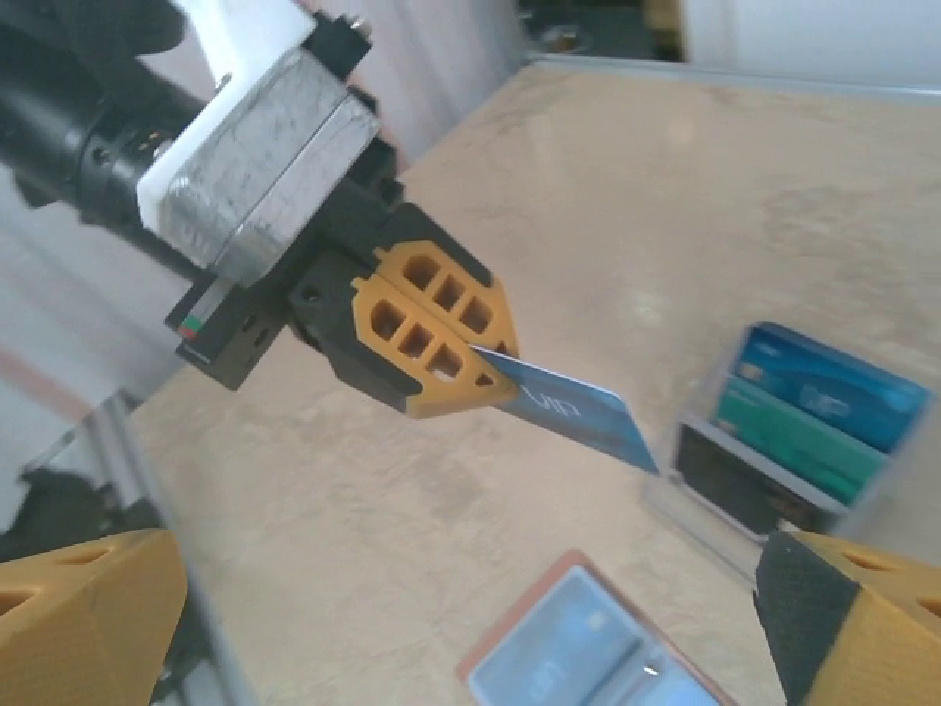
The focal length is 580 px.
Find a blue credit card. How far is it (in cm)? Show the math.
Location: (874, 405)
Edge pixels: (813, 416), (844, 354)
Size in pixels = √((844 − 813)² + (416 − 354)²) = 69 px
Physical size ≈ 3.7 cm
Distance from the camera = focal length × physical size ÷ size in pixels = 580 × 3.7 ÷ 69 = 31.1 cm
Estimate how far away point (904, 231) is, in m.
0.422
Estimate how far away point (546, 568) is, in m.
0.375
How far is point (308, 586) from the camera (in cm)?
43.7
